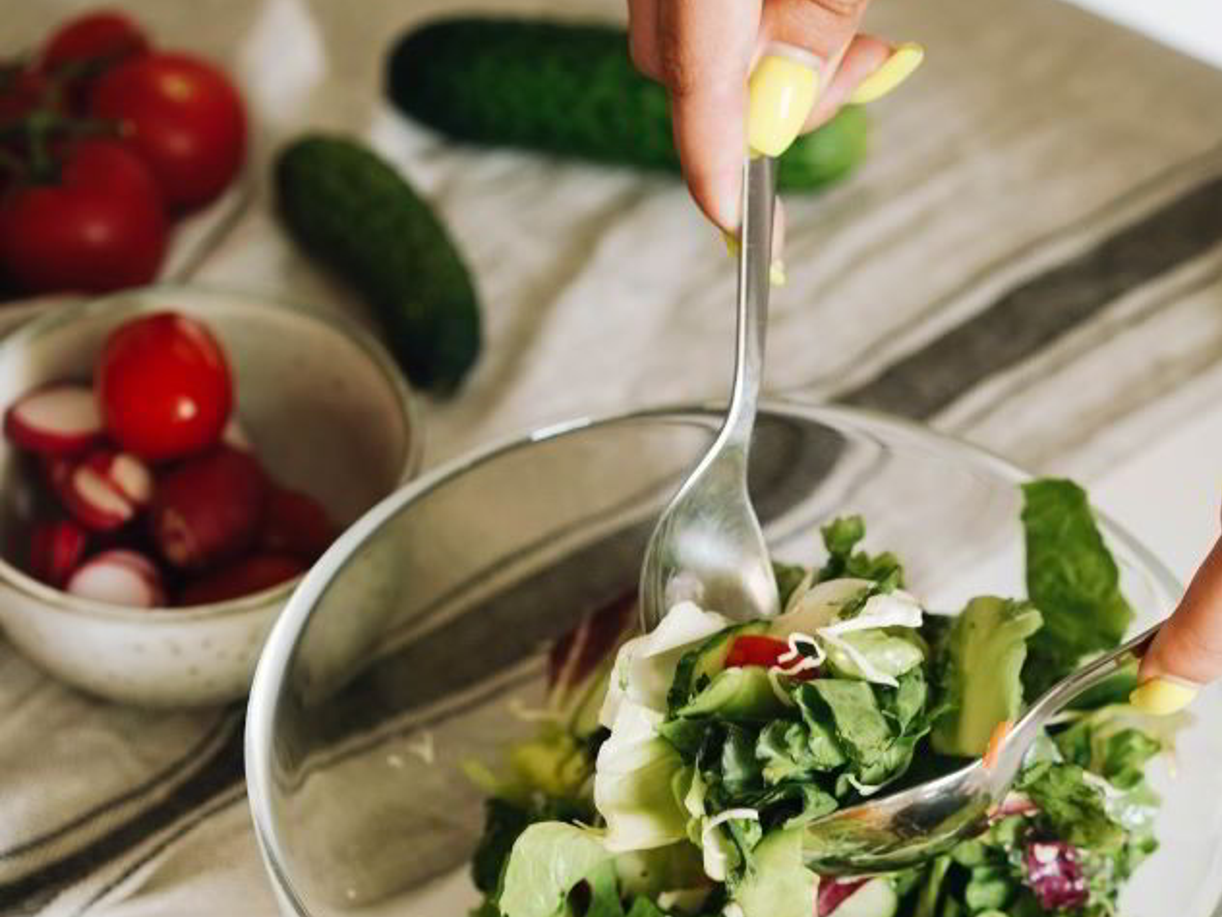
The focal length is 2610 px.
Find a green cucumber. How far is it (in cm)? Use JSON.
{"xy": [571, 97], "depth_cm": 81.2}
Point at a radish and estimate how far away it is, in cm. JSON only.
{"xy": [240, 579], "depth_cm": 66.6}
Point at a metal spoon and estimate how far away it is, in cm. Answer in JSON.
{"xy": [716, 490], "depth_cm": 59.3}
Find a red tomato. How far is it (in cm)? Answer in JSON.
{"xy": [178, 122], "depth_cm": 80.0}
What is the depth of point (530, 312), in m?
0.783
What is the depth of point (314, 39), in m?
0.870
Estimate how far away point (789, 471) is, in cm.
64.3
